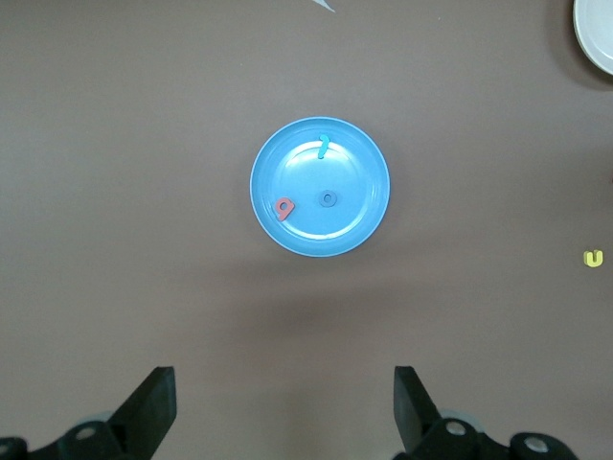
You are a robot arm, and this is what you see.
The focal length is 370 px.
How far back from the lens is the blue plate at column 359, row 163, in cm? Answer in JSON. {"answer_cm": 53.3}
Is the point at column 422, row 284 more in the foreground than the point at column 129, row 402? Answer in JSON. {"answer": false}
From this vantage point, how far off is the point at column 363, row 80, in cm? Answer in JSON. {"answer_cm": 52.2}
